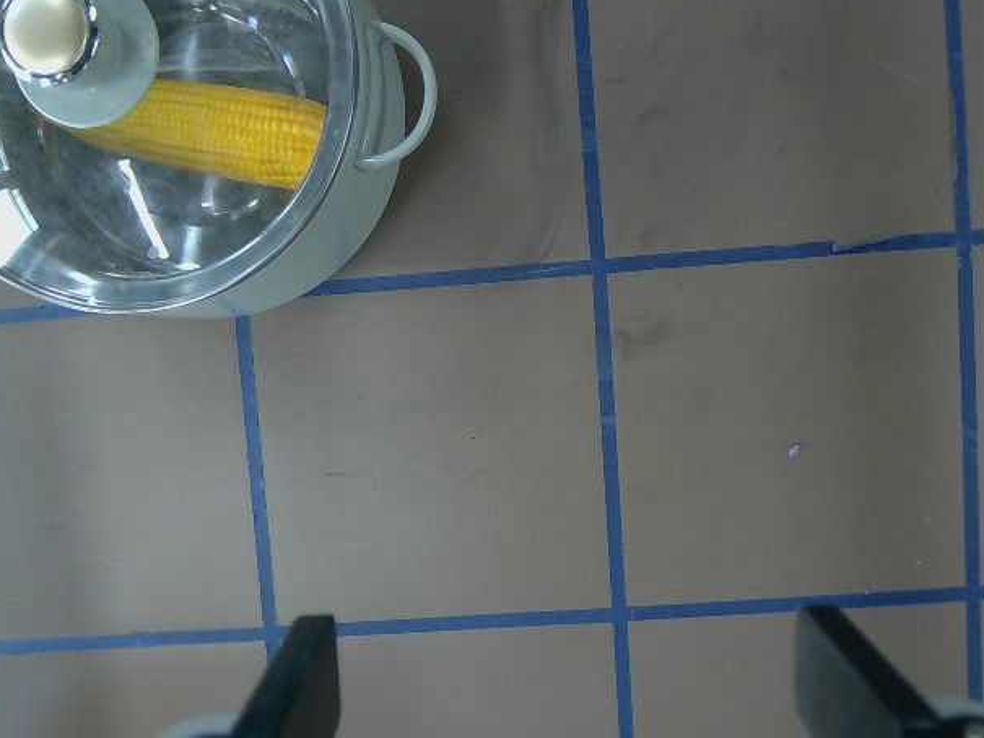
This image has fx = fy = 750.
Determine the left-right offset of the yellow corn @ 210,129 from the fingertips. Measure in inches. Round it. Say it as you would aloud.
Seven inches to the left
